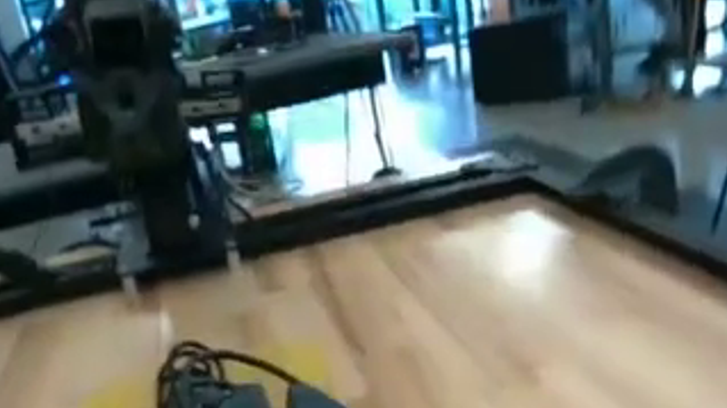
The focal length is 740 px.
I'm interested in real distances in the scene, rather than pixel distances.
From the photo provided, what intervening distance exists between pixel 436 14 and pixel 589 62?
1.04m

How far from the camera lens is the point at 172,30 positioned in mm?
575

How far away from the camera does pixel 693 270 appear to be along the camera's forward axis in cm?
57.7

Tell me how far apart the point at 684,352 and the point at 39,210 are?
855 millimetres

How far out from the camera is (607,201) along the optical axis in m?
0.70

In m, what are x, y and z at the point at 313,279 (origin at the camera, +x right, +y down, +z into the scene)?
(-0.046, 0.067, 0.670)

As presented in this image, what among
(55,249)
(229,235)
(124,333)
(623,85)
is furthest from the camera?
(623,85)

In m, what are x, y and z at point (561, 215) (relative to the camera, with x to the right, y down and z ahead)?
(0.175, 0.013, 0.729)

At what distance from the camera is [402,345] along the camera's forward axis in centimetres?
52.7

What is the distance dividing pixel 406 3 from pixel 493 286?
200.35 inches

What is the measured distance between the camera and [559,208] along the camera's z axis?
2.462ft

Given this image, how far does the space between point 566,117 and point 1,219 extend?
166.94 inches

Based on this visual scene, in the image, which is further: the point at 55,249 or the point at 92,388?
the point at 55,249

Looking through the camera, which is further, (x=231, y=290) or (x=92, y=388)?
(x=231, y=290)

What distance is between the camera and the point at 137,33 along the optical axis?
553 millimetres

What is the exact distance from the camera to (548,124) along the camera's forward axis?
4815mm

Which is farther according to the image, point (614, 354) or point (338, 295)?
point (338, 295)

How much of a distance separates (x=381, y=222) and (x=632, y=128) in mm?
3828

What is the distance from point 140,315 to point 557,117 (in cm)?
451.5

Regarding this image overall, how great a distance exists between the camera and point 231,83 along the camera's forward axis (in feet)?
1.90

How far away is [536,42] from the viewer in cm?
537.1

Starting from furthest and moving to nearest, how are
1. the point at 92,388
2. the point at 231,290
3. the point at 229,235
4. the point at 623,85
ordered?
the point at 623,85
the point at 229,235
the point at 231,290
the point at 92,388

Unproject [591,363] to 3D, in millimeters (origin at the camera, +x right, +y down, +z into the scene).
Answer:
(133, 97, 473)
